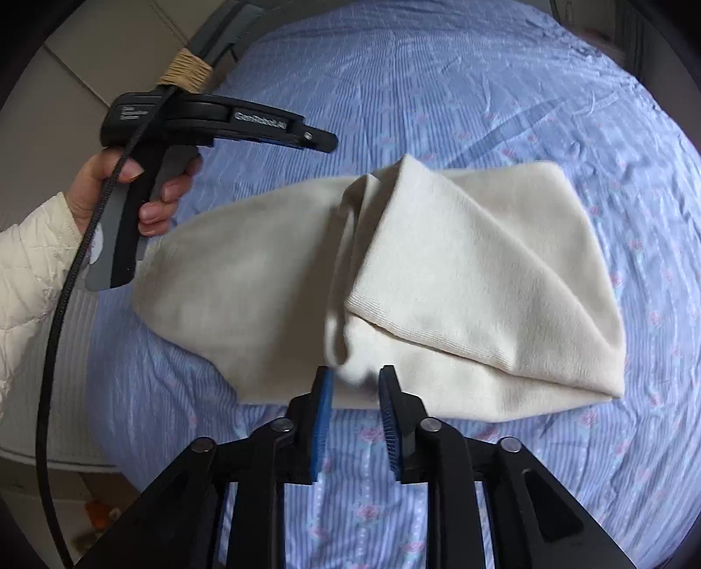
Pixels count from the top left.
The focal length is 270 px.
### Roughly how much farther back than pixel (242, 128) is pixel (181, 361)?
186mm

### From the camera's point of view, which is nearer: pixel (435, 191) or pixel (140, 387)?
pixel (435, 191)

### Tell me how far it is between pixel (181, 361) and pixel (435, 191).
361mm

### Please compute the straight-line distance between pixel (341, 156) and pixel (242, 128).
225mm

### I want to know how far pixel (157, 117) is from pixel (140, 387).
435mm

### Quick one: pixel (157, 117) nearer the lens than pixel (341, 156)? Write 1 for yes and 0 for no.
1

### Need depth of pixel (256, 245) from the camera.
312mm

